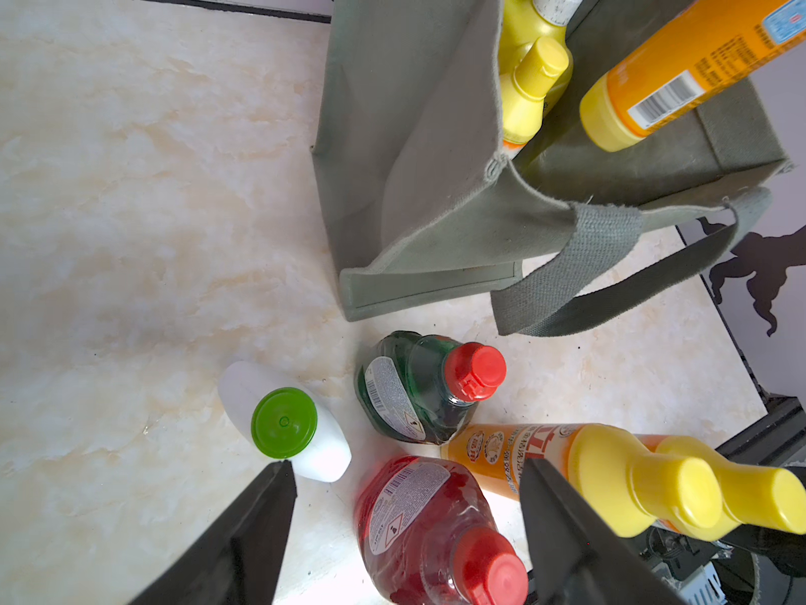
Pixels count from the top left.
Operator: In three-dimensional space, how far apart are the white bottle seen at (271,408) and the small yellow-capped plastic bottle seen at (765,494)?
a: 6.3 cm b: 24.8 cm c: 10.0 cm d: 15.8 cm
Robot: b
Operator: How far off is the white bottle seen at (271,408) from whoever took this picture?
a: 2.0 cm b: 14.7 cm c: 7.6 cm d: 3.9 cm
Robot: b
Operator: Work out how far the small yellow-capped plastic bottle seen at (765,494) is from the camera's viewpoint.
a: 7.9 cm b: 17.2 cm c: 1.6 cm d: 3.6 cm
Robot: b
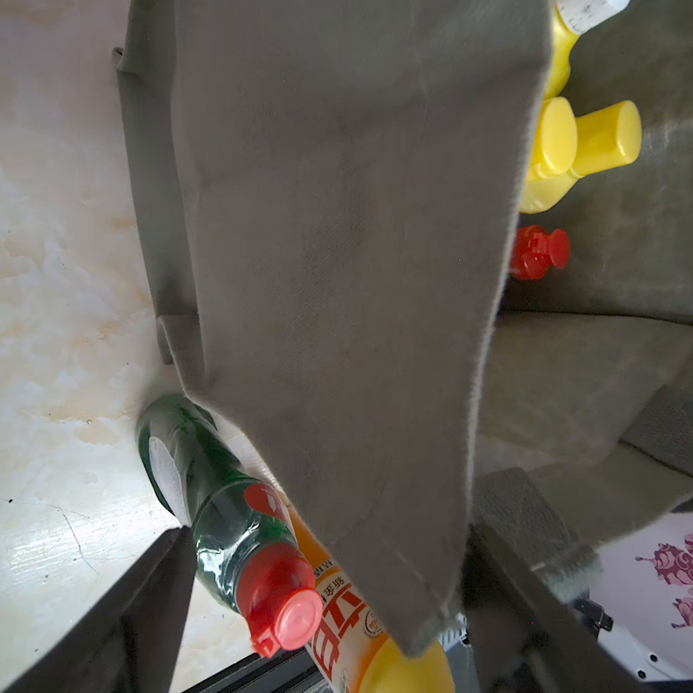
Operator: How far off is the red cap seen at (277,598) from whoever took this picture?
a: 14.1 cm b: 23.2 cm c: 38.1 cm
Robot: a
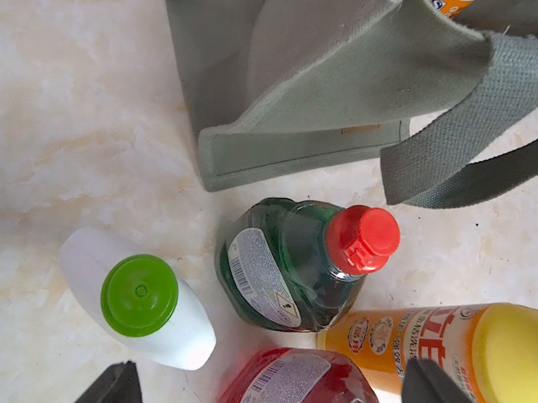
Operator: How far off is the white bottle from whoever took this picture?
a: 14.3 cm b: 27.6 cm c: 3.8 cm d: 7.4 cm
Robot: a
